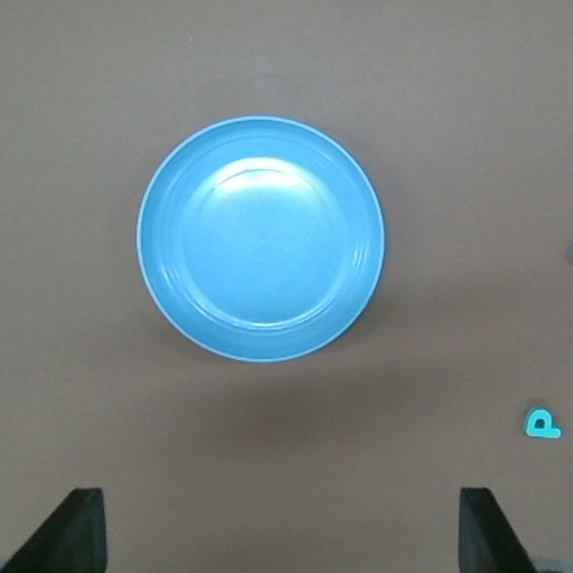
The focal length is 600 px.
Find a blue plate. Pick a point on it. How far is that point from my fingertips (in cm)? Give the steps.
Where the fingertips would meet: at (283, 501), depth ~ 16.4 cm
Blue plate: at (263, 236), depth ~ 49.8 cm
Forward = object depth - fingertip depth = 49.8 - 16.4 = 33.4 cm
Right of the fingertips ~ -3.8 cm
Down from the fingertips ~ -9.3 cm
Total distance = sqrt(forward**2 + right**2 + down**2) = sqrt(33.4**2 + (-3.8)**2 + (-9.3)**2) = 34.9 cm
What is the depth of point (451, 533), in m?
0.546
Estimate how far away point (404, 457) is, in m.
0.535
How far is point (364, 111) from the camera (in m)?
0.493
